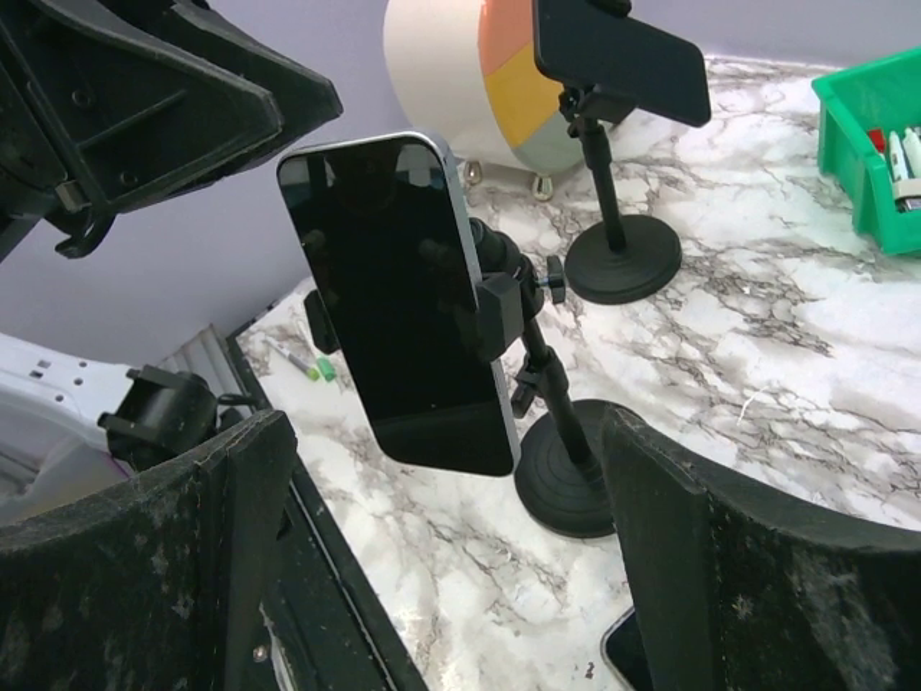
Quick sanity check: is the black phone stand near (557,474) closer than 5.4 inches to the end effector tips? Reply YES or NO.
NO.
